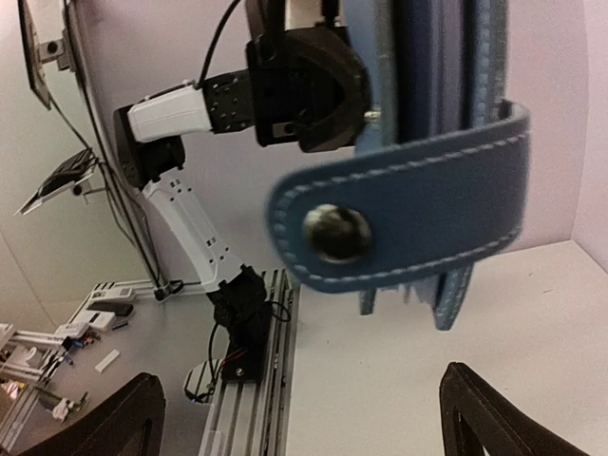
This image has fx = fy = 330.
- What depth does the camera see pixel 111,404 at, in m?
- approx. 0.071 m
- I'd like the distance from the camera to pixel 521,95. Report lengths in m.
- approx. 0.515 m
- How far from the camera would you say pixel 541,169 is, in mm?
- approx. 578 mm
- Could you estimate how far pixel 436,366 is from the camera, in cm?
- approx. 45.7 cm
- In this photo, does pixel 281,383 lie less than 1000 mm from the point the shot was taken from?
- yes
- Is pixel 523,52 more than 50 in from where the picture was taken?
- no
